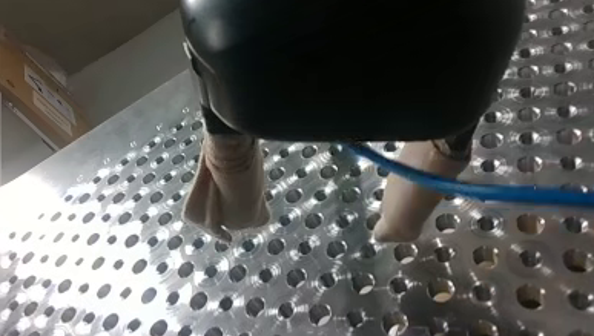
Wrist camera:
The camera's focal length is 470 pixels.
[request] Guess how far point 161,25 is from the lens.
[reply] 225 centimetres.
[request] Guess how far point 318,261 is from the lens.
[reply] 19 centimetres.
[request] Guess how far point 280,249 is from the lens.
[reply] 20 centimetres.
